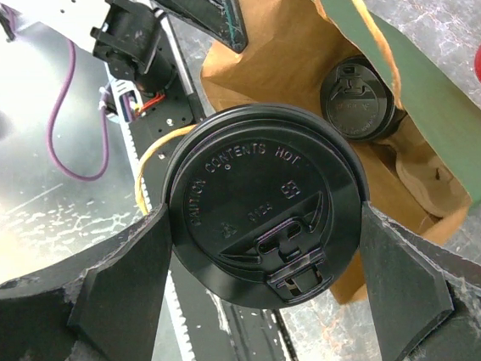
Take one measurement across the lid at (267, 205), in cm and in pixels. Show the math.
True size ≈ 8.4 cm
Edges: (250, 105), (285, 306)
Apparent size = √((285 - 250)² + (306 - 105)²) = 204 px
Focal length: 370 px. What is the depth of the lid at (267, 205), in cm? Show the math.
Distance = focal length · true size / apparent size = 370 · 8.4 / 204 = 15.2 cm
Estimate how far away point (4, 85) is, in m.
0.665
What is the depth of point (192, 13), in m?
0.280
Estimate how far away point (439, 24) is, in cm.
51.5
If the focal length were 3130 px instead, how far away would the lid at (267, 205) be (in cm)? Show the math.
Distance = focal length · true size / apparent size = 3130 · 8.4 / 204 = 128.9 cm
